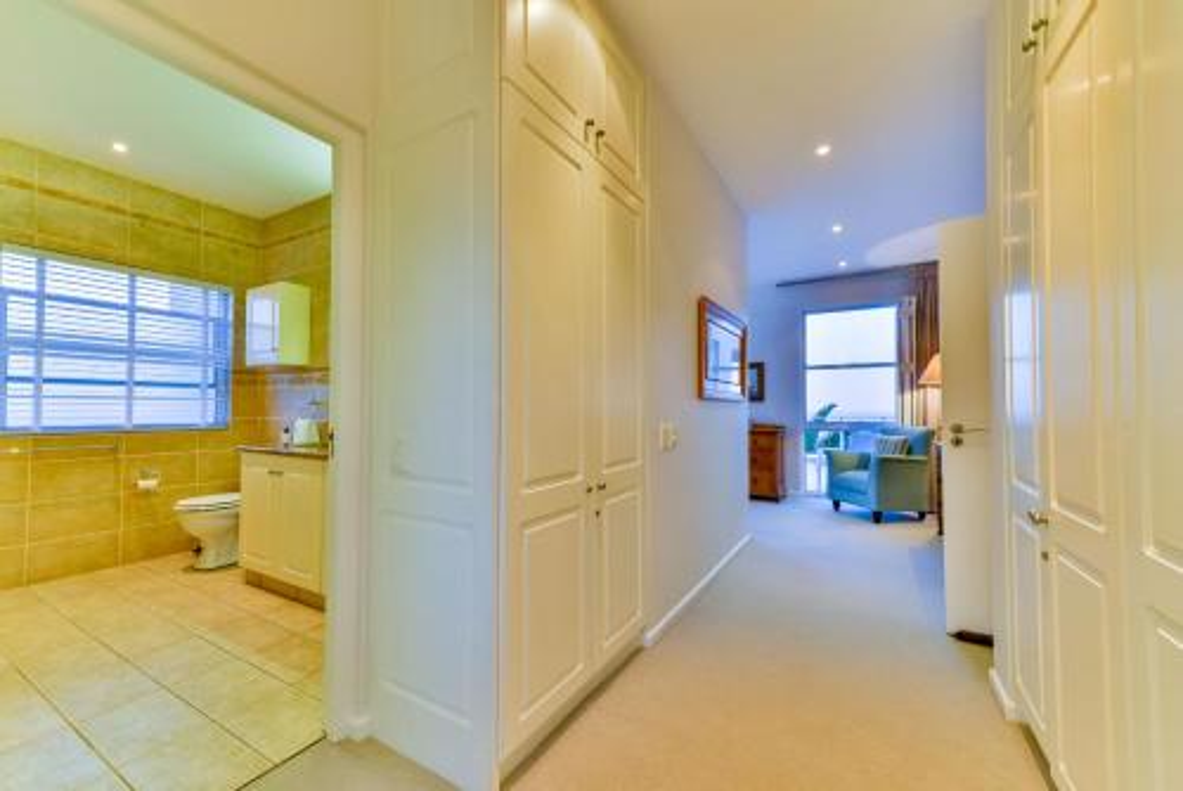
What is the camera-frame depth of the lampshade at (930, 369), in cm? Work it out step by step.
Edges: (935, 352), (935, 388)
True size parallel to the image plane ≈ 31.5 cm
Size in the image = 388 - 352 = 36 px
Focal length ≈ 490 px
Distance from the camera = focal length * true size / size in the image = 490 * 31.5 / 36 = 428.8 cm
